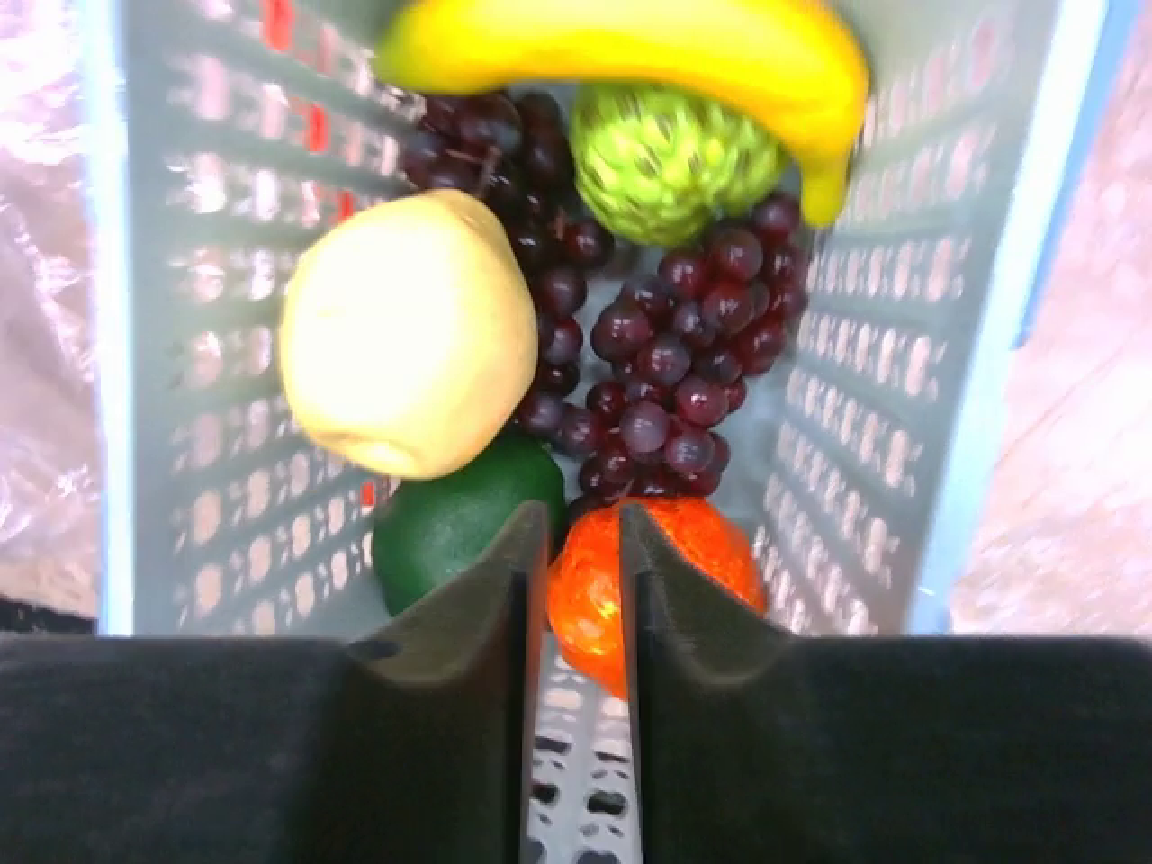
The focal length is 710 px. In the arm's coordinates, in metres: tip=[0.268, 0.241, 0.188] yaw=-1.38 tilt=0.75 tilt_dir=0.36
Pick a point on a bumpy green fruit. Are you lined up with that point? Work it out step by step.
Bumpy green fruit: at (666, 157)
Going straight down, the gripper lands at: (630, 441)
Gap right in the picture ≈ 0.012 m
Gap up in the picture ≈ 0.090 m
Picture right, in the arm's axes = (cos(yaw), sin(yaw)) = (cos(-1.38), sin(-1.38)) = (0.190, -0.982)
Picture up, in the arm's axes = (-sin(yaw), cos(yaw)) = (0.982, 0.190)
Move = gap right × picture right + gap up × picture up = 0.012 × (0.190, -0.982) + 0.090 × (0.982, 0.190) = (0.091, 0.005) m
New position = tip + move = (0.268, 0.241) + (0.091, 0.005) = (0.359, 0.246) m
Distance to move = √(0.091² + 0.005²) = 0.091 m
Lined up (within 0.02 m)? 0.091 ≥ 0.02, so no
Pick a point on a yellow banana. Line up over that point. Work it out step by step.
Yellow banana: at (782, 62)
Going straight down, the gripper lands at: (630, 441)
Gap right in the picture ≈ 0.043 m
Gap up in the picture ≈ 0.109 m
Picture right, in the arm's axes = (cos(yaw), sin(yaw)) = (cos(-1.38), sin(-1.38)) = (0.190, -0.982)
Picture up, in the arm's axes = (-sin(yaw), cos(yaw)) = (0.982, 0.190)
Move = gap right × picture right + gap up × picture up = 0.043 × (0.190, -0.982) + 0.109 × (0.982, 0.190) = (0.115, -0.022) m
New position = tip + move = (0.268, 0.241) + (0.115, -0.022) = (0.383, 0.219) m
Distance to move = √(0.115² + (-0.022)²) = 0.117 m
Lined up already (within 0.02 m)? 0.117 ≥ 0.02, so no
